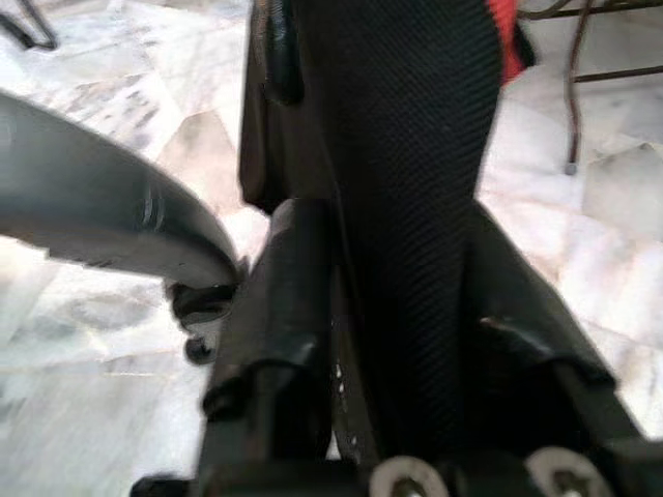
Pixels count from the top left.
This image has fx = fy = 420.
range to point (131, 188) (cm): 29.8
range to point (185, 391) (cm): 76.2
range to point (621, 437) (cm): 6.6
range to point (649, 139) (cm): 113.0
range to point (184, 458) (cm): 70.0
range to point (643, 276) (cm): 91.7
